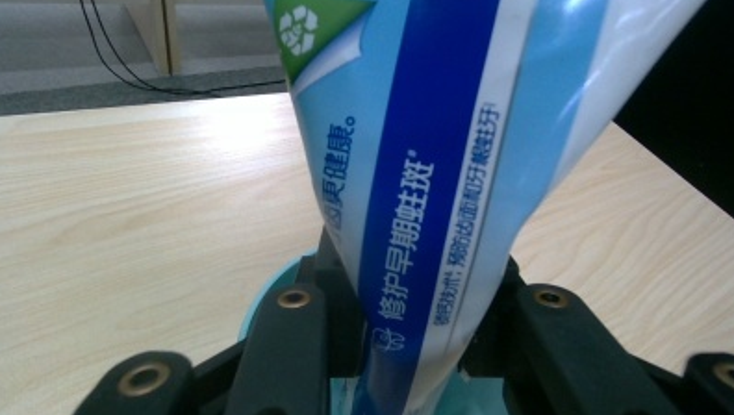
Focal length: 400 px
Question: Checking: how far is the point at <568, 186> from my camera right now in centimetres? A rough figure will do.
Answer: 39

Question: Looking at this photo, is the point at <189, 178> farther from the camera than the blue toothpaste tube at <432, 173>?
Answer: yes

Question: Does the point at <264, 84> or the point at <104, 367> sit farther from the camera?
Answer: point at <264, 84>

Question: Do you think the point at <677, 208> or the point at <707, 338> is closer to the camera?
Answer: point at <707, 338>

